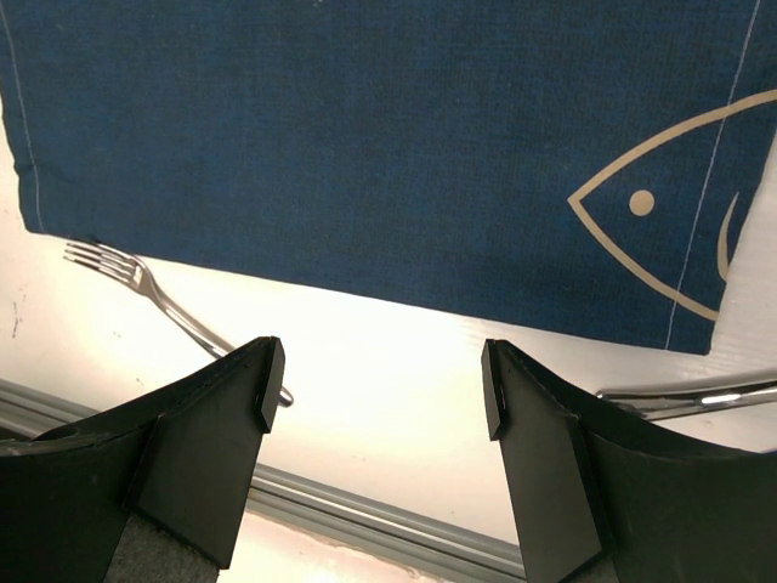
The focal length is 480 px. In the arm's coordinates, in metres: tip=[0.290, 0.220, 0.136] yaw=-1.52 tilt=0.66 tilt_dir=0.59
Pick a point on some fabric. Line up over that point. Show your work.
Fabric: at (543, 164)
Going straight down, the gripper lands at: (470, 261)
Offset right in the image ≈ 0.033 m
Offset up in the image ≈ 0.050 m
Image right, in the arm's axes = (cos(yaw), sin(yaw)) = (cos(-1.52), sin(-1.52)) = (0.051, -0.999)
Image up, in the arm's axes = (-sin(yaw), cos(yaw)) = (0.999, 0.051)
Move = offset right × image right + offset up × image up = 0.033 × (0.051, -0.999) + 0.050 × (0.999, 0.051) = (0.052, -0.030) m
Goal = tip + move = (0.290, 0.220) + (0.052, -0.030) = (0.342, 0.190) m
Length of the move = √(0.052² + (-0.030)²) = 0.060 m
Lined up to begin with (within 0.02 m)? 0.060 ≥ 0.02, so no
